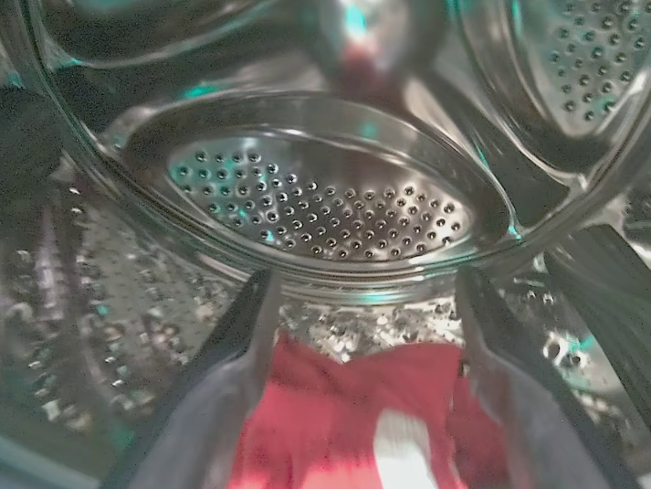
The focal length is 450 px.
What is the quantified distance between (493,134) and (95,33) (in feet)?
1.030

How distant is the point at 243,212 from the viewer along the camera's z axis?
42.8cm

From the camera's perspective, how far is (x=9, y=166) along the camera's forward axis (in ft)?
0.948

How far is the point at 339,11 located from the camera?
31.1cm

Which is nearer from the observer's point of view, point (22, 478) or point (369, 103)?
point (22, 478)

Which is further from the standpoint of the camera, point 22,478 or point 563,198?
point 563,198

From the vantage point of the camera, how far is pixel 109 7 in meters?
0.334

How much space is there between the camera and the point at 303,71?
0.348 meters

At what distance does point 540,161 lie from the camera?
359 mm

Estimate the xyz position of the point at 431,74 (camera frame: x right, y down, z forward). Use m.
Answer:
(0.080, -0.130, 0.333)

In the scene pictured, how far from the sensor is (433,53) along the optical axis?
1.056ft

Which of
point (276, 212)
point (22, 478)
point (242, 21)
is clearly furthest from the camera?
point (276, 212)

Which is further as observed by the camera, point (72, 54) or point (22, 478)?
point (72, 54)

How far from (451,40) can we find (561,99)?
3.97 inches

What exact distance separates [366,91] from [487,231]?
172mm

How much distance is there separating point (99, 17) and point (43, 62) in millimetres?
55

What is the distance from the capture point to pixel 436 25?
0.307 meters

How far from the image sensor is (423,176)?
1.295 ft

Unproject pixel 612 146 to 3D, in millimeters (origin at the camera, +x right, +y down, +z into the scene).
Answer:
(236, -80, 343)

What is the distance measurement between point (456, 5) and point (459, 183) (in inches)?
5.88

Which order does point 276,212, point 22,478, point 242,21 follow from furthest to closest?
1. point 276,212
2. point 242,21
3. point 22,478

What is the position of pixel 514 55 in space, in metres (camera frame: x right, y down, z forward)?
(0.139, -0.140, 0.313)

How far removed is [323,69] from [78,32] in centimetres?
18.1
